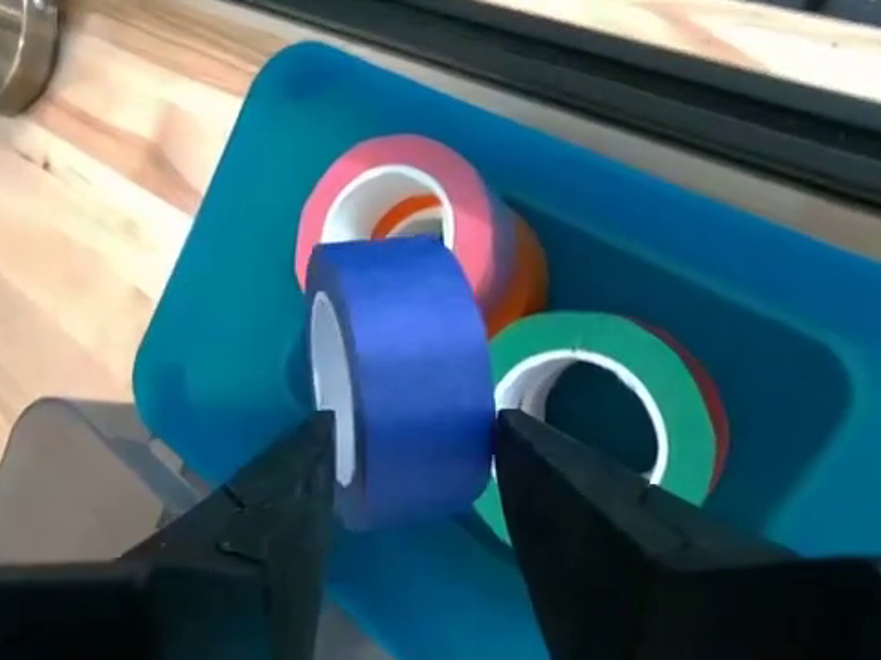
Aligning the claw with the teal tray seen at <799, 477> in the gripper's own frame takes 10.4 cm right and 3.6 cm down.
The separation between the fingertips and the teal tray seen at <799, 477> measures 11.6 cm.
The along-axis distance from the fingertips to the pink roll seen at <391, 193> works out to 8.1 cm.
